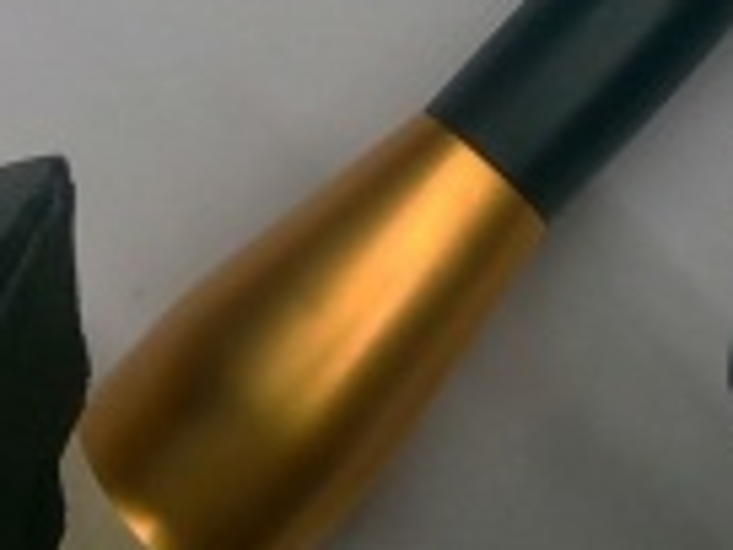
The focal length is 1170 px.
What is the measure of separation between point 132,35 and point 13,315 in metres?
0.061

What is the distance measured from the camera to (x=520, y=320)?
125 mm

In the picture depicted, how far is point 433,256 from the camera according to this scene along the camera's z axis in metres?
0.111

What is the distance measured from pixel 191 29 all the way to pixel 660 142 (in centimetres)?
5.3

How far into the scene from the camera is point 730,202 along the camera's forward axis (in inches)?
4.80

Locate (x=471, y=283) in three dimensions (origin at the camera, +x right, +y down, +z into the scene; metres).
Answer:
(0.010, 0.001, 0.112)

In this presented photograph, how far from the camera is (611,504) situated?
124mm

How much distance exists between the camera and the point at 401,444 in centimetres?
11.7

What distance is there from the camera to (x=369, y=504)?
0.419 feet

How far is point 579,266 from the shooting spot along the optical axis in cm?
12.4

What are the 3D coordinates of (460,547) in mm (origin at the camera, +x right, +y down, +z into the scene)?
(10, 28, 126)

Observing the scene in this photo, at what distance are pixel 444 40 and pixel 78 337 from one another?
5.1 cm

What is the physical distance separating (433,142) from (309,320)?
0.021m

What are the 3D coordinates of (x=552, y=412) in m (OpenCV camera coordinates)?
(0.019, 0.014, 0.125)

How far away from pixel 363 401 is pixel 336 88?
1.45 inches

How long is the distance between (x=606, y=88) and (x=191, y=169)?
0.047 metres

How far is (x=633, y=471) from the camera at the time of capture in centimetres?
12.4

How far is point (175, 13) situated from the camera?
5.15 inches
